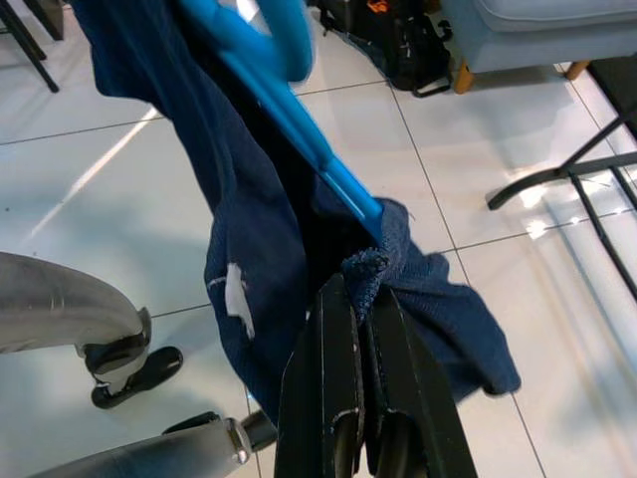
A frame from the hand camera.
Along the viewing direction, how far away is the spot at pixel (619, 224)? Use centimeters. 89.1
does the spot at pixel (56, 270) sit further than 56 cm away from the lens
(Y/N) N
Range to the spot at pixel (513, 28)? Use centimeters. 80.7
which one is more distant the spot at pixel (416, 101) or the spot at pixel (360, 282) spot at pixel (416, 101)
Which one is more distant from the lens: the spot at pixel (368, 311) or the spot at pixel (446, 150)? spot at pixel (446, 150)
